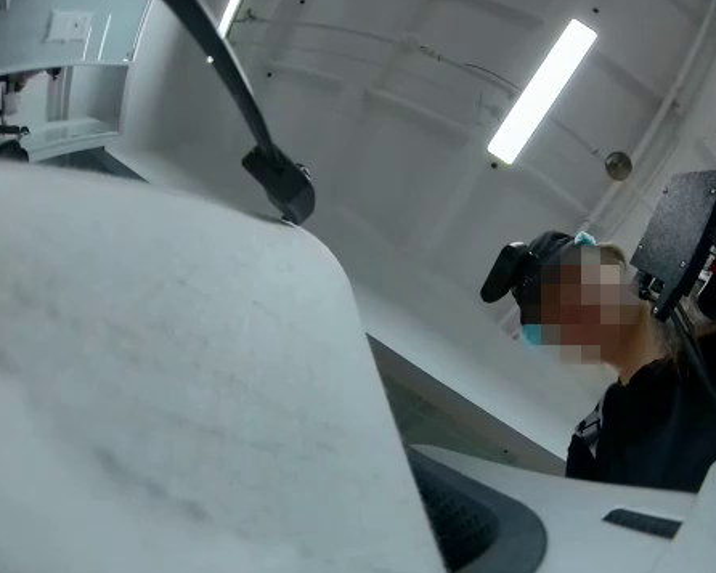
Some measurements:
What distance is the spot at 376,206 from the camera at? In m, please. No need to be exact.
2.50
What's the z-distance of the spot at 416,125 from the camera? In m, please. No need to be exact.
2.10
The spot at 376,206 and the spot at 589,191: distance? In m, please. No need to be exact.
2.01
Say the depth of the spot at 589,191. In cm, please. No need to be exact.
149
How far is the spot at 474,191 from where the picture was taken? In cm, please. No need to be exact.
205
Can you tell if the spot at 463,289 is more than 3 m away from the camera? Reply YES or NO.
NO
